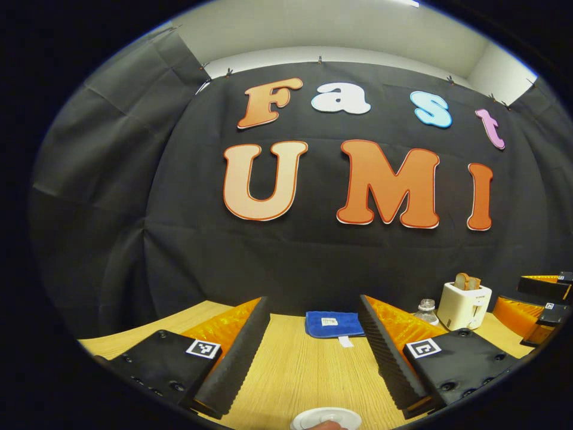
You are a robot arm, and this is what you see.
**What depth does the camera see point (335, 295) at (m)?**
0.592 m

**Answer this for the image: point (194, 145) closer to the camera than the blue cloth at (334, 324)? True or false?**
false

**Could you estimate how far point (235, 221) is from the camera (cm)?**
64.8 cm

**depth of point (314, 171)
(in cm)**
61.0 cm

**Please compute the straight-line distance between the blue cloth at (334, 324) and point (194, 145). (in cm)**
91.6 cm

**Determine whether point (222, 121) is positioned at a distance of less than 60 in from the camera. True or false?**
true

